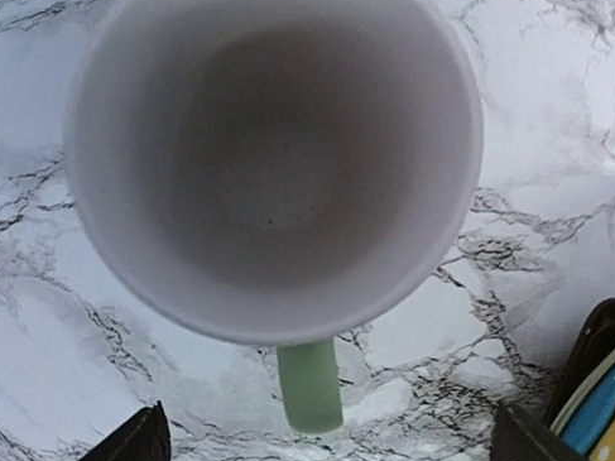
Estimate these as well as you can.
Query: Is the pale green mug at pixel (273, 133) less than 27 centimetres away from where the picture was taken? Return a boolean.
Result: True
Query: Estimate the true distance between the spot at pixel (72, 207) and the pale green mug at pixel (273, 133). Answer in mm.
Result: 96
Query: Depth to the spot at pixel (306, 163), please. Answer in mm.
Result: 166
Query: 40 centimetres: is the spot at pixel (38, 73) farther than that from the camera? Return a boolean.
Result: False
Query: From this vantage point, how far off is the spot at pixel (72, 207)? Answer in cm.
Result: 17
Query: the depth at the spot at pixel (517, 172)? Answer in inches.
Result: 7
